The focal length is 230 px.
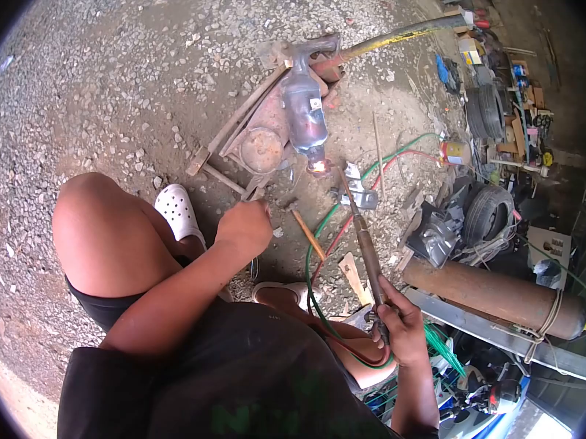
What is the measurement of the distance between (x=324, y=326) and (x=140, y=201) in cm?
55.9

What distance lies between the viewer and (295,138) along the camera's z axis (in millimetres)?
550

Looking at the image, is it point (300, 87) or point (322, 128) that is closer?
point (300, 87)

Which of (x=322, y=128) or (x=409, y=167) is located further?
(x=409, y=167)

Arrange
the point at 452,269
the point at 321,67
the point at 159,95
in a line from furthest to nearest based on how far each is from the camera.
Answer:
1. the point at 452,269
2. the point at 321,67
3. the point at 159,95

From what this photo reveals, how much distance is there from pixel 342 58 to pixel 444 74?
5.390 feet

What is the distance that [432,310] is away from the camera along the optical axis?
1.11 m

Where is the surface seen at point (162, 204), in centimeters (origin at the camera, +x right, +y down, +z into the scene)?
(-37.4, -4.5, 56.7)

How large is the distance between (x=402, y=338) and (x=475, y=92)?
2549 millimetres

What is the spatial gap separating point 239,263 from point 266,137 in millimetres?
350

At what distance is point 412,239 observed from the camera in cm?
112.0

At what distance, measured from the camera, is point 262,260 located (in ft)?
2.60

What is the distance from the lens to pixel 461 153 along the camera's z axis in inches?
47.25

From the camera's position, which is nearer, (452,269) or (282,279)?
(282,279)

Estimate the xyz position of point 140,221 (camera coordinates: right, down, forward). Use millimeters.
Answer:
(-210, 2, 260)

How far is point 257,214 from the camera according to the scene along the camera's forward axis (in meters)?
0.36

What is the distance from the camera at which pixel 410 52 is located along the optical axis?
1108mm

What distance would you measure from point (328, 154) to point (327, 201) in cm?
18.7

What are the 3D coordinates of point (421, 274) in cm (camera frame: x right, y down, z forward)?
(76.8, 32.9, 115.9)

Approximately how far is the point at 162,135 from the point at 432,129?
62.81 inches

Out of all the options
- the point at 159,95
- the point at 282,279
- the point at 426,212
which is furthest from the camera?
the point at 426,212

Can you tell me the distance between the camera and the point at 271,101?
0.55 m

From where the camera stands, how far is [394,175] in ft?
3.62
